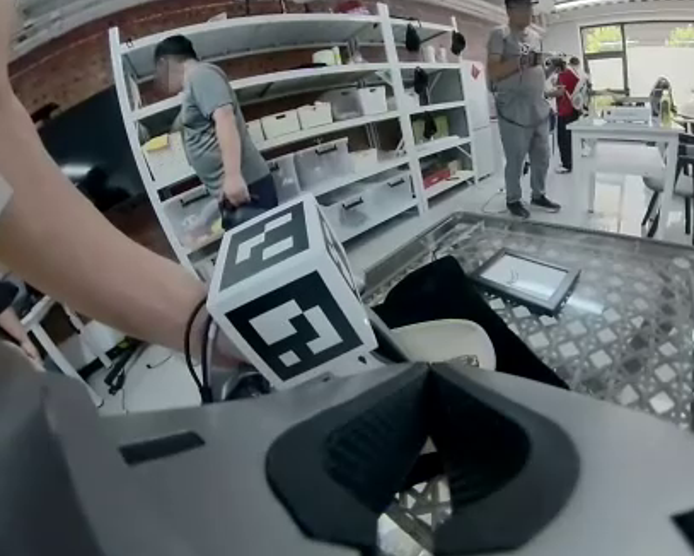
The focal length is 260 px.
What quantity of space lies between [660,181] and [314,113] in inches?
87.99

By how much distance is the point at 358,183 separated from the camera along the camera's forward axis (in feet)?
7.11

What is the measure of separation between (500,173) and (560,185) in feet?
3.05

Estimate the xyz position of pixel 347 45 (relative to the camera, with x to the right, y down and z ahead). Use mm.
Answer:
(-168, -2249, 1997)

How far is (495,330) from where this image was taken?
0.28 m

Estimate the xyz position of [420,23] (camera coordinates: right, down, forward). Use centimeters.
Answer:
(49.1, -235.2, 164.5)

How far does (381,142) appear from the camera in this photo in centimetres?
258.6

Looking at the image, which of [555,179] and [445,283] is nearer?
[445,283]

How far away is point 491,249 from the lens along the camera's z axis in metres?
0.46

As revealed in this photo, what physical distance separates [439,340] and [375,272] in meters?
0.28

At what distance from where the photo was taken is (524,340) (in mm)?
283

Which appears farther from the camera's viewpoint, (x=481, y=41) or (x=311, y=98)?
(x=481, y=41)

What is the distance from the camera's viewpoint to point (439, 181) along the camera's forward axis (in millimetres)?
2584

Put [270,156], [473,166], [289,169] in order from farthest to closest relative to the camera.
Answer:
[473,166], [270,156], [289,169]

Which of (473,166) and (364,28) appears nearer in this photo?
(364,28)

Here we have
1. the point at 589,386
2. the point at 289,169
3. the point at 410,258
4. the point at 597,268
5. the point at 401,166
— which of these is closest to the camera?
the point at 589,386

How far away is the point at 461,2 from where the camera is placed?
6.611ft

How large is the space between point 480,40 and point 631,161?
3650 mm

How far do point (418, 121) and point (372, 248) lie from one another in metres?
1.37

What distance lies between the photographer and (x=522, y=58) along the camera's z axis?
1026 millimetres

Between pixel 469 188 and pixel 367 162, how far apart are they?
137.1cm

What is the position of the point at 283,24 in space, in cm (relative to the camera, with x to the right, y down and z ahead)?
(-59.9, -172.8, 138.6)

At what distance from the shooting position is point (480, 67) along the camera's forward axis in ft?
7.14
